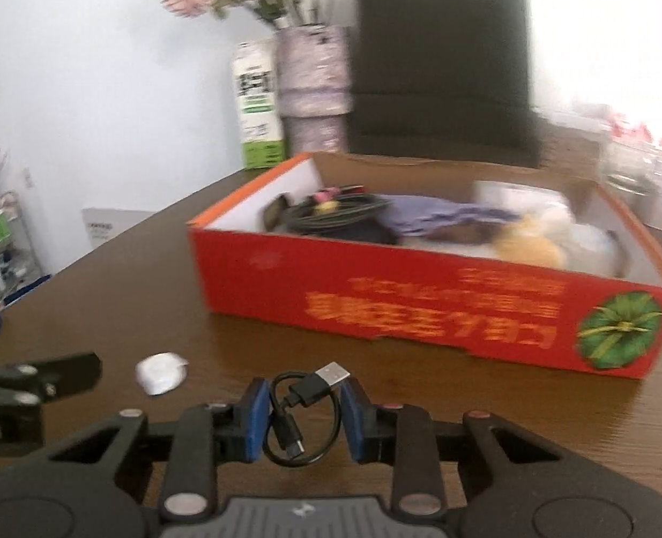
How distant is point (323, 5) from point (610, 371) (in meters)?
0.608

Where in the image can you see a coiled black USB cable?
(301,416)

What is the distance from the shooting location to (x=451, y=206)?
26.0 cm

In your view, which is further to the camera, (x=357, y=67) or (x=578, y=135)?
(x=357, y=67)

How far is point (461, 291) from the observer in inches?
8.41

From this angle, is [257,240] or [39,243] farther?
[39,243]

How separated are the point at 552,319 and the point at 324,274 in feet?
0.454

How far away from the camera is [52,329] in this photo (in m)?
0.281

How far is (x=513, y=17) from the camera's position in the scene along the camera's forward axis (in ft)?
1.326

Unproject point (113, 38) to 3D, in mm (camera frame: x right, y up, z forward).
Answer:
(-538, 602, 782)

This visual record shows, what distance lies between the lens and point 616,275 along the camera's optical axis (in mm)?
260

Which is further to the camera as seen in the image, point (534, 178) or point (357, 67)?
point (357, 67)

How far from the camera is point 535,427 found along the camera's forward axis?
183 mm

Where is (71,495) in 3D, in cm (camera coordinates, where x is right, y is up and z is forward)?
(-4.2, -3.6, 4.7)

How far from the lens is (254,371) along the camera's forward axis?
236 mm

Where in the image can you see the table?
(571, 441)

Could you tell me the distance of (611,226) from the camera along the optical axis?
0.954ft

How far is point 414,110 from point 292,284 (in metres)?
0.394

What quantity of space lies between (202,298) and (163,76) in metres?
0.727
